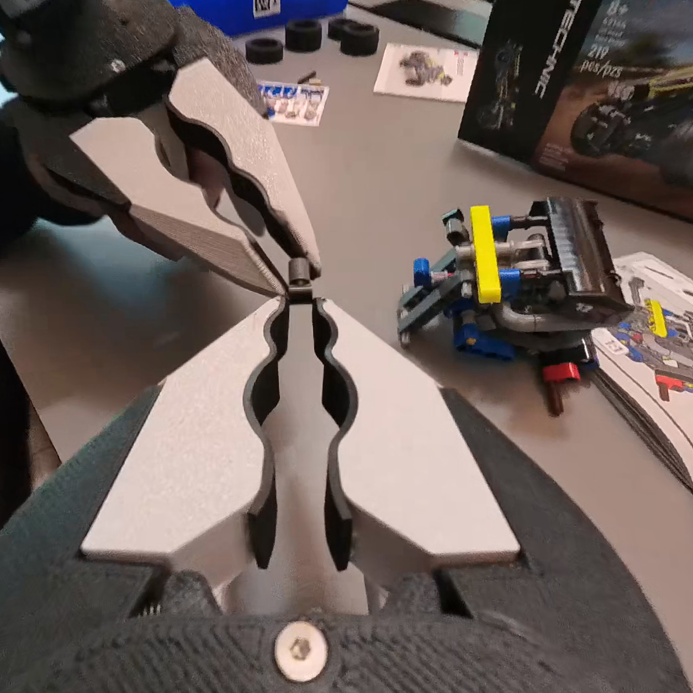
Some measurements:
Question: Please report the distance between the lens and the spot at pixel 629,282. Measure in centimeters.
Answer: It's 28.7 centimeters away.

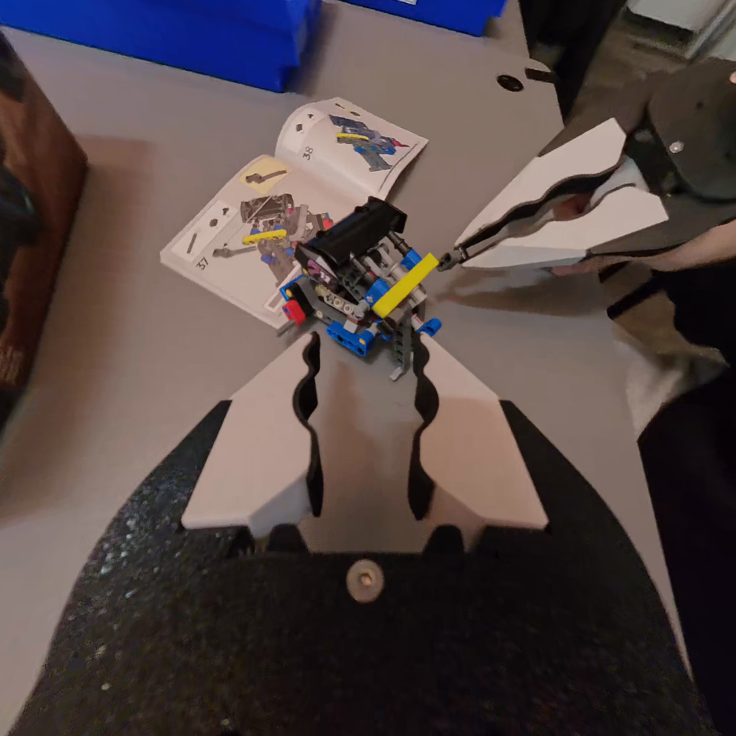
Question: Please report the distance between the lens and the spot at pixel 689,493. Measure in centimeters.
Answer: It's 22.0 centimeters away.

